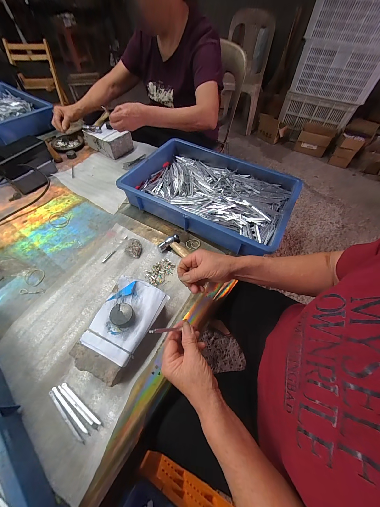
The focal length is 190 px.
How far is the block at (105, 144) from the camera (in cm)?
70.9
